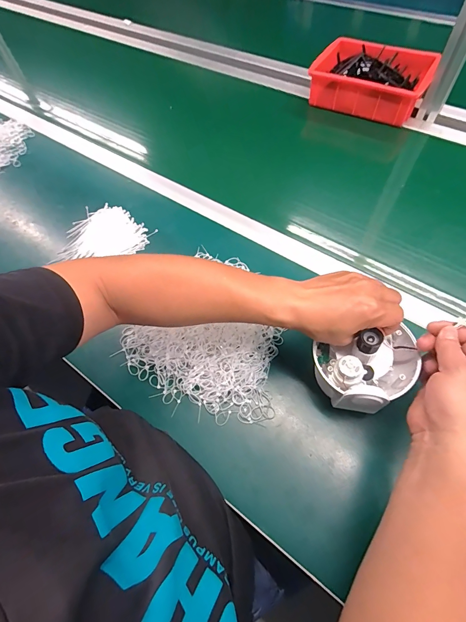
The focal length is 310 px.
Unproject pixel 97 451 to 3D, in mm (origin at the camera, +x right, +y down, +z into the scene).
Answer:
(-115, 119, 266)

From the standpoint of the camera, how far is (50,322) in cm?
28.8

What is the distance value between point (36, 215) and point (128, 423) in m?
0.496

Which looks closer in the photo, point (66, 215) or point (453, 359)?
point (453, 359)

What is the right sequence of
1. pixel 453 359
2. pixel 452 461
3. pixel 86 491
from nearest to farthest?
1. pixel 86 491
2. pixel 452 461
3. pixel 453 359

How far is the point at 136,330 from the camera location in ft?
1.575

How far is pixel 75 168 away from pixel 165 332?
48.9cm

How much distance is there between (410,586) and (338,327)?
221 mm

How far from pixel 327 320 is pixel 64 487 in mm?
265

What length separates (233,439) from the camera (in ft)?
1.332

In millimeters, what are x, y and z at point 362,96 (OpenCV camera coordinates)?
(281, -465, 680)

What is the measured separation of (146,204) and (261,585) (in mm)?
660

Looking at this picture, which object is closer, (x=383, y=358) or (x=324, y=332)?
(x=324, y=332)

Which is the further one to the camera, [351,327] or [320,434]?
[320,434]

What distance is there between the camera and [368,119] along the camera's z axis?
0.711 meters

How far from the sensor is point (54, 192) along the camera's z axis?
26.19 inches

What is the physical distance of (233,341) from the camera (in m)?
0.441

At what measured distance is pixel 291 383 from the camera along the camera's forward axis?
439 millimetres

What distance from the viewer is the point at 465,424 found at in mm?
271

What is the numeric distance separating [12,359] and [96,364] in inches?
8.66

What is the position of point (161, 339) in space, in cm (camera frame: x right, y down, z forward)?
(-10.4, 4.1, 45.4)

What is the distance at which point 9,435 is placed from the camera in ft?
0.695

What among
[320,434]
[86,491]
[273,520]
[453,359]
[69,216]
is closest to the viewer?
[86,491]
